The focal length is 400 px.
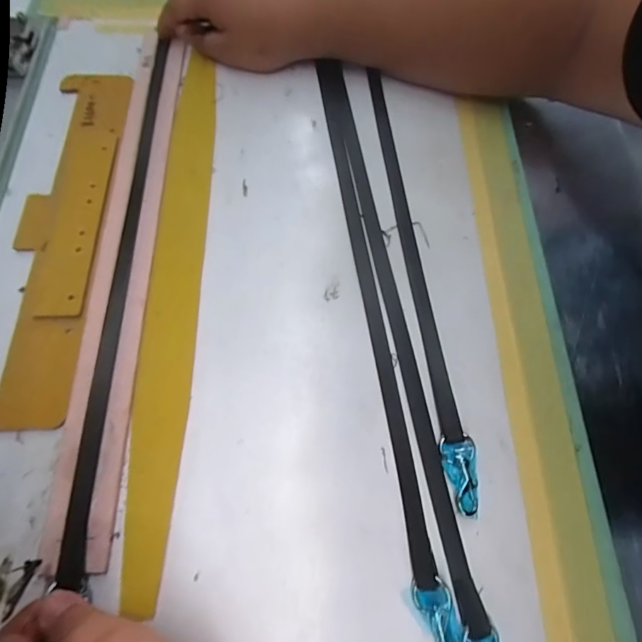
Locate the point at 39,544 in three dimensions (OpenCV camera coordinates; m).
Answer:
(-0.171, 0.136, 0.254)

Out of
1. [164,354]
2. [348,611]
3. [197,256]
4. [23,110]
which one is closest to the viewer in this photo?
[348,611]

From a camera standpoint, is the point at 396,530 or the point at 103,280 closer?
the point at 396,530

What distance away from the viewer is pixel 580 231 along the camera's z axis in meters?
0.337

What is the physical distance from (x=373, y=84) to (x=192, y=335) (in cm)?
28.7

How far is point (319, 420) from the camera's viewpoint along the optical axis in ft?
0.934

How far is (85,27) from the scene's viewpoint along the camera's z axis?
0.415 m

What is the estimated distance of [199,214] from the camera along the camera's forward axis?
1.118 ft

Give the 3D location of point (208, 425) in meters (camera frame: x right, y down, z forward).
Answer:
(-0.076, 0.071, 0.277)

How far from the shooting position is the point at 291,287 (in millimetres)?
319

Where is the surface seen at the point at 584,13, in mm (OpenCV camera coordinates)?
(194, -226, 288)

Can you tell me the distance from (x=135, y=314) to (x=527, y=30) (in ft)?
1.273

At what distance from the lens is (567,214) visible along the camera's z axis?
1.136 ft

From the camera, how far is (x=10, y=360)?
293 mm

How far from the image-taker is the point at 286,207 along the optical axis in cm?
34.3

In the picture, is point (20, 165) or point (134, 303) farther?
point (20, 165)

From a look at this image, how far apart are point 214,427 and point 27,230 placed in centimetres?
22.4

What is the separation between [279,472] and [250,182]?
236 millimetres

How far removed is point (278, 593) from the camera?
249 millimetres

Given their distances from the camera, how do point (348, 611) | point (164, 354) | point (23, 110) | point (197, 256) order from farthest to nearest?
1. point (23, 110)
2. point (197, 256)
3. point (164, 354)
4. point (348, 611)

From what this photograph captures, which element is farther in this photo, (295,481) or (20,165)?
(20,165)

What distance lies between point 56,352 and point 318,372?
0.618 ft

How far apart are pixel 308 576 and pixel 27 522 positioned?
179 mm
